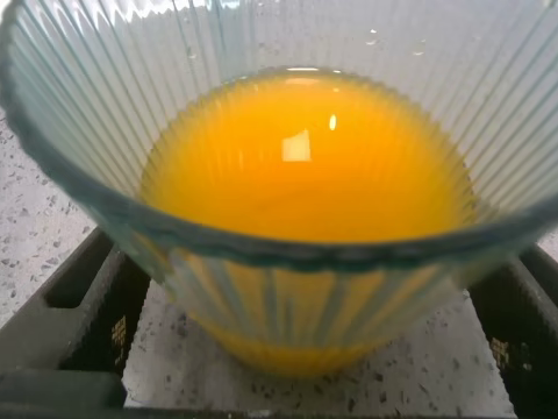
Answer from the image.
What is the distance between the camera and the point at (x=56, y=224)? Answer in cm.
15.6 cm
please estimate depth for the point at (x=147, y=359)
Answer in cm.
12.7 cm
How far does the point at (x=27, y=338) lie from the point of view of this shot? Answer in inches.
2.7 in
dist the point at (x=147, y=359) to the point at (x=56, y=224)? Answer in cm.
7.2 cm
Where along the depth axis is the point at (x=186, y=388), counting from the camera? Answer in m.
0.122 m
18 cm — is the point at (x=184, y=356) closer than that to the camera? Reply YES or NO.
YES
